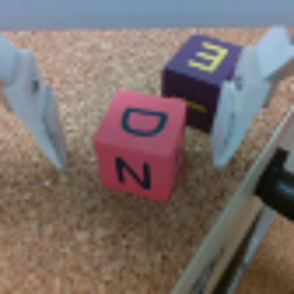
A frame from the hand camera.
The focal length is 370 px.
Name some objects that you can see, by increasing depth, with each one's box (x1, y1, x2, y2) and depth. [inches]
1. red letter block: [94, 91, 186, 200]; 6.1 in
2. purple letter block: [161, 35, 242, 133]; 7.2 in

